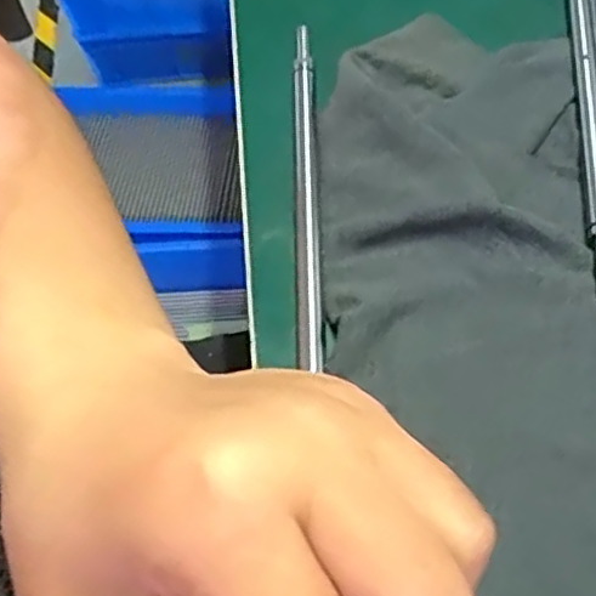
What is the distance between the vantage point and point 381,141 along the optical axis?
23.4cm

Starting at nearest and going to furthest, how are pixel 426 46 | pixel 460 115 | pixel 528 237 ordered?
pixel 528 237
pixel 460 115
pixel 426 46

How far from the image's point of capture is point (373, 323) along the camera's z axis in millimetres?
201

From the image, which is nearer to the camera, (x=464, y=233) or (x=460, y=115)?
(x=464, y=233)

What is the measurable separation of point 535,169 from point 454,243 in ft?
0.141

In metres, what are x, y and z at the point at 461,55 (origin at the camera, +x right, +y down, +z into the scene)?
(0.063, -0.091, 0.269)

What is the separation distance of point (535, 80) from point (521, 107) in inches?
0.63

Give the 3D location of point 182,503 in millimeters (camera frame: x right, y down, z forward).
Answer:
(-18, 35, 125)

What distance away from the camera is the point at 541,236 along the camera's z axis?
0.211 m

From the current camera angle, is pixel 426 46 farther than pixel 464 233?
Yes

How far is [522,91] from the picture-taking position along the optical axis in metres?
0.248

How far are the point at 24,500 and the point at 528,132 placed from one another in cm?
18.2

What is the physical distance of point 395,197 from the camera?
8.87 inches

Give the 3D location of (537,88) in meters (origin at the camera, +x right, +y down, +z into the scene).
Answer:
(0.086, -0.075, 0.249)

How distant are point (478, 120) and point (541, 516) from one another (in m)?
0.135

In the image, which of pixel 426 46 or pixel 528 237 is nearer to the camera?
pixel 528 237

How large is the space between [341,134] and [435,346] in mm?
84

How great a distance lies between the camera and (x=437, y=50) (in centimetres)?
27.2

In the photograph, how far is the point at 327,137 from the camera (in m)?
0.248

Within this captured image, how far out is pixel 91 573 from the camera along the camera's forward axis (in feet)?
0.458

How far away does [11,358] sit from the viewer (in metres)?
0.189

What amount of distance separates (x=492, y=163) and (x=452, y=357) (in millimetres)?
68

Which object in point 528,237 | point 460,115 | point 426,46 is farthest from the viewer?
point 426,46
